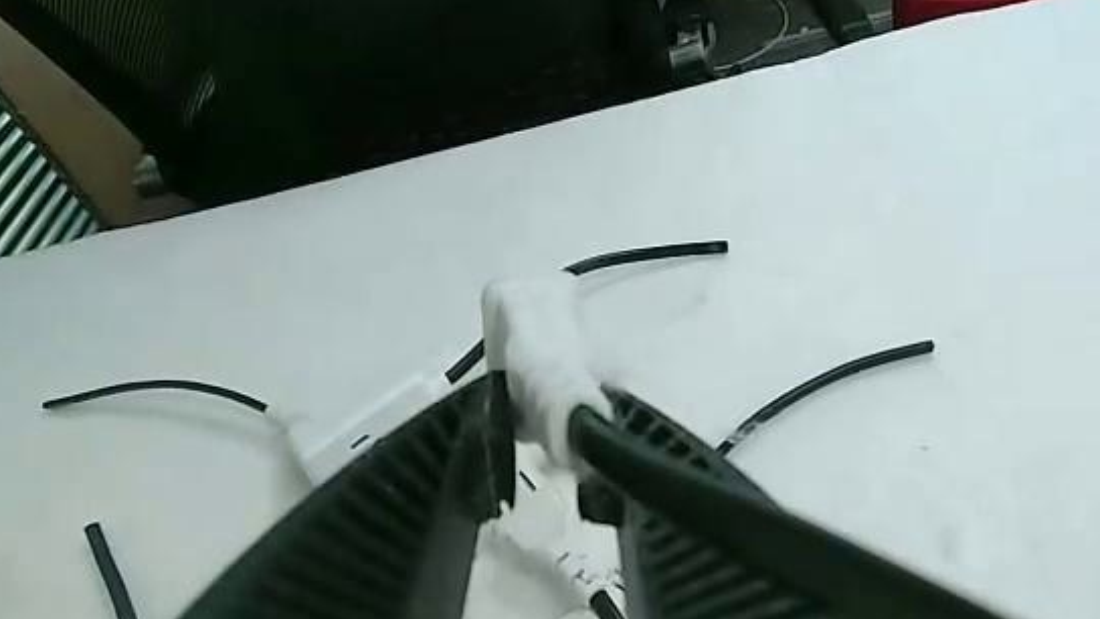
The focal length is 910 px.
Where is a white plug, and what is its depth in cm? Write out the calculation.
Pixel: (322, 446)
Endpoints: (298, 460), (419, 374)
Span in pixels = sqrt((419 - 298)^2 + (460 - 374)^2) = 148 px
Actual span ≈ 4.6 cm
Depth = focal length * actual span / span in pixels = 910 * 4.6 / 148 = 28.3 cm
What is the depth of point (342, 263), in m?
0.413
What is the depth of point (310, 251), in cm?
42.6
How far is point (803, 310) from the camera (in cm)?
32.3
